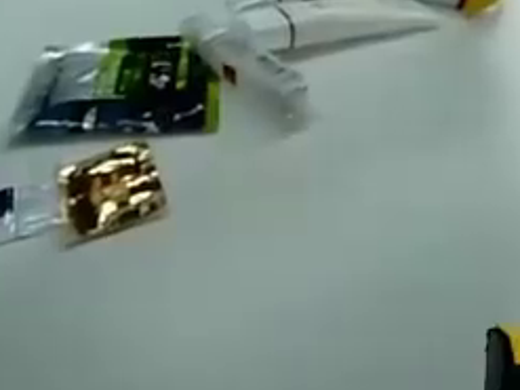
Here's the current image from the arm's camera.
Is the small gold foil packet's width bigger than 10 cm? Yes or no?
no
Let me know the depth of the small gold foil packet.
26.5 cm
